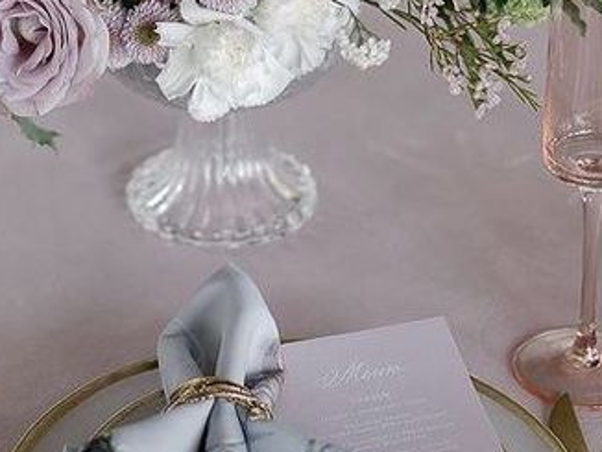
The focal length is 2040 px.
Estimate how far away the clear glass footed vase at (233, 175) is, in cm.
128.9
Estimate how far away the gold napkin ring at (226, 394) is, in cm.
101.5
